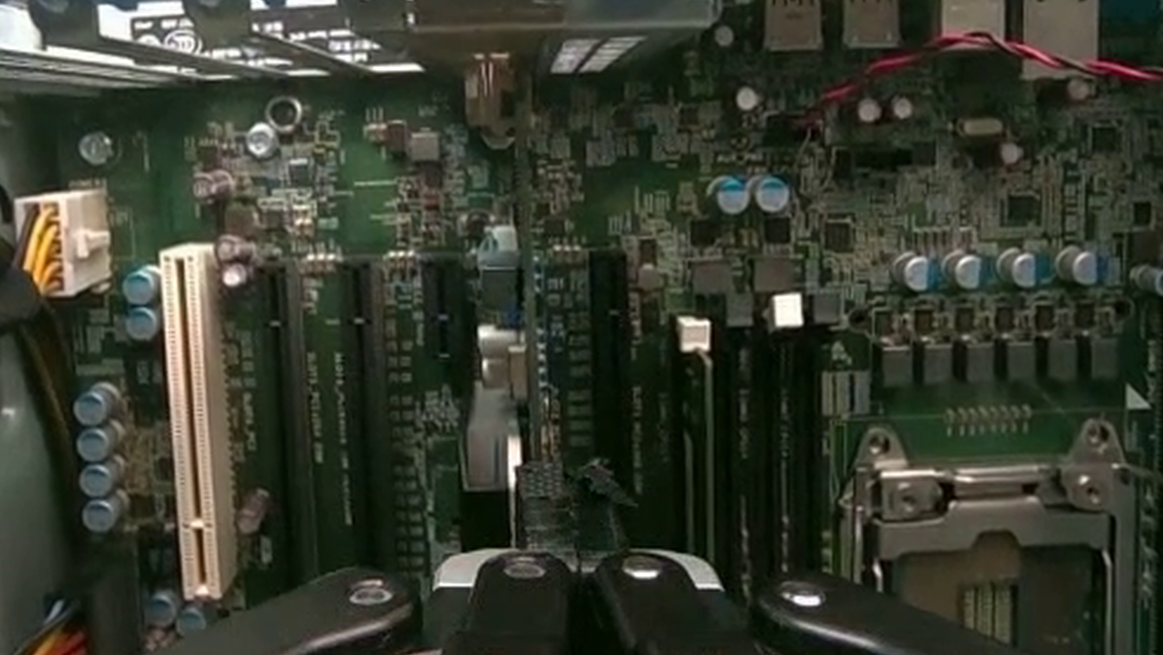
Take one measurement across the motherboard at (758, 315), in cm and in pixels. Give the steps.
Actual size ≈ 26.6 cm
Opposite edges: (109, 286), (1160, 334)
Apparent size = √((1160 - 109)² + (334 - 286)²) = 1052 px
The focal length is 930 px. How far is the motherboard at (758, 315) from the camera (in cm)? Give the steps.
Depth = focal length × actual size / apparent size = 930 × 26.6 / 1052 = 23.5 cm
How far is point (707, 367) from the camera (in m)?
0.20
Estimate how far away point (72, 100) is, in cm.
22.9
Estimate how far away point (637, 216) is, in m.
0.23
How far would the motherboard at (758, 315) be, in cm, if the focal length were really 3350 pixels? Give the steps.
Depth = focal length × actual size / apparent size = 3350 × 26.6 / 1052 = 84.7 cm
